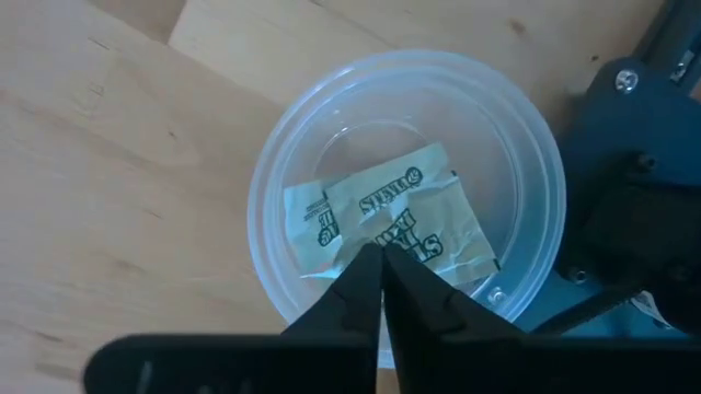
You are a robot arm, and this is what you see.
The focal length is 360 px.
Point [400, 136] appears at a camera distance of 16.0 cm.
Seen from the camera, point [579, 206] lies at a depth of 15.5 cm.
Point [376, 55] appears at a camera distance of 15.9 cm.
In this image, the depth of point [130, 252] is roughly 16.1 cm.
